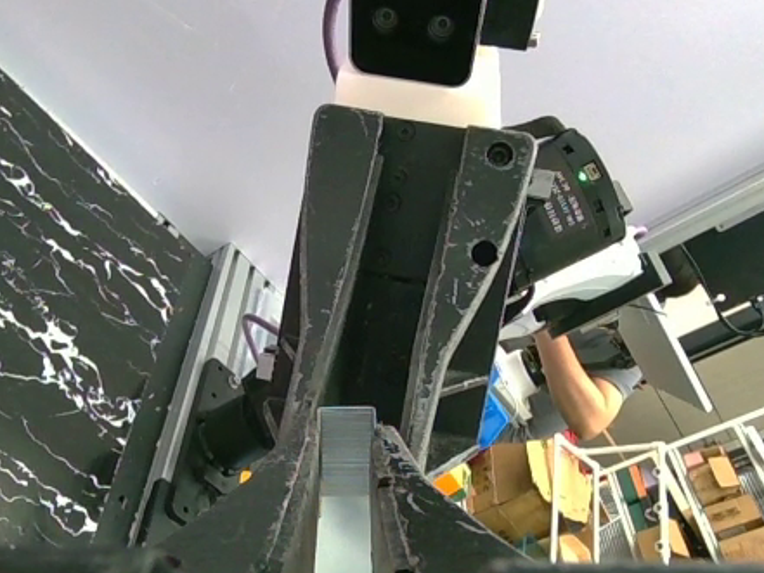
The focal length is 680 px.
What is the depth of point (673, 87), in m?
0.73
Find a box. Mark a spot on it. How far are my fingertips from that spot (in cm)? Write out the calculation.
Where the fingertips would meet: at (340, 436), depth: about 14.9 cm
Box: at (733, 516), depth: about 330.8 cm
Ahead = object depth - fingertip depth = 330.8 - 14.9 = 315.9 cm
Right of the fingertips: about 190.3 cm
Down from the fingertips: about 81.0 cm
Distance = sqrt(ahead^2 + right^2 + down^2) = sqrt(315.9^2 + 190.3^2 + 81.0^2) = 377.6 cm
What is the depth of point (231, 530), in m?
0.09
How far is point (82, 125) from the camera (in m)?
0.72
